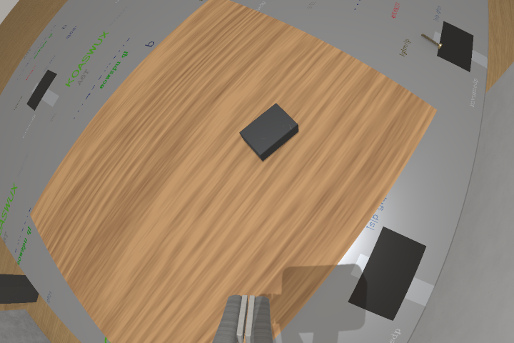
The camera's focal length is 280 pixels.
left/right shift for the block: 6 millimetres right
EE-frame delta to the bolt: 156 millimetres right / 137 millimetres up / 151 millimetres forward
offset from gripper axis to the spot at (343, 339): 57 millimetres right / 68 millimetres down
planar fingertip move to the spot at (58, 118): 236 millimetres left / 68 millimetres up
